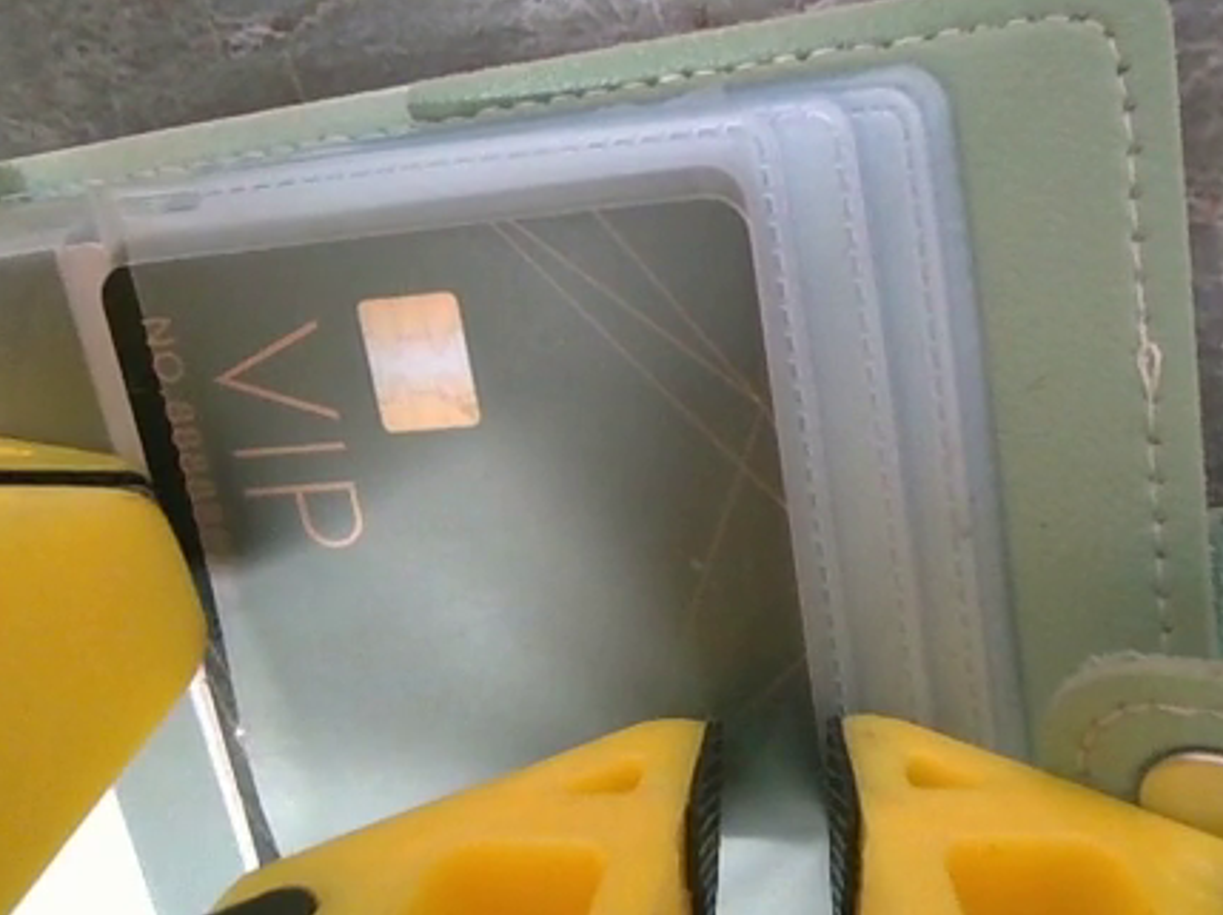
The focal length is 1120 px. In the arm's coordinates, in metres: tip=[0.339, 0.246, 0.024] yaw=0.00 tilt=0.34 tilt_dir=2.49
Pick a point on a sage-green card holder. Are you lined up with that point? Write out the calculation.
Sage-green card holder: at (1081, 243)
Where the gripper would land: (777, 766)
Error right in the picture ≈ 0.022 m
Error up in the picture ≈ 0.044 m
Picture right, in the arm's axes = (cos(yaw), sin(yaw)) = (cos(0.00), sin(0.00)) = (1.000, 0.000)
Picture up, in the arm's axes = (-sin(yaw), cos(yaw)) = (0.000, 1.000)
Move = error right × picture right + error up × picture up = 0.022 × (1.000, 0.000) + 0.044 × (0.000, 1.000) = (0.022, 0.044) m
Goal = tip + move = (0.339, 0.246) + (0.022, 0.044) = (0.361, 0.290) m
Length of the move = √(0.022² + 0.044²) = 0.049 m
Lined up (within 0.02 m)? 0.049 ≥ 0.02, so no
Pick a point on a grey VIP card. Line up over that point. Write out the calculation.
Grey VIP card: at (491, 457)
Where the gripper would land: (777, 766)
Error right in the picture ≈ -0.023 m
Error up in the picture ≈ 0.026 m
Picture right, in the arm's axes = (cos(yaw), sin(yaw)) = (cos(0.00), sin(0.00)) = (1.000, 0.000)
Picture up, in the arm's axes = (-sin(yaw), cos(yaw)) = (0.000, 1.000)
Move = error right × picture right + error up × picture up = -0.023 × (1.000, 0.000) + 0.026 × (0.000, 1.000) = (-0.023, 0.026) m
Goal = tip + move = (0.339, 0.246) + (-0.023, 0.026) = (0.316, 0.272) m
Length of the move = √((-0.023)² + 0.026²) = 0.035 m
Lined up to begin with (within 0.02 m)? 0.035 ≥ 0.02, so no
